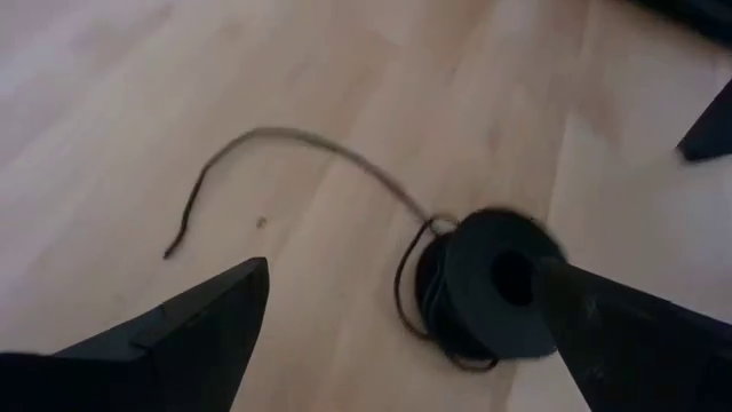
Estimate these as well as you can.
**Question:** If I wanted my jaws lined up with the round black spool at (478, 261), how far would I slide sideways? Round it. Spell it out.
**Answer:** Right by four centimetres.

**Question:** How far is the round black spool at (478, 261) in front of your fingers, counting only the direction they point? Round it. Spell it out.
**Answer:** Five centimetres.

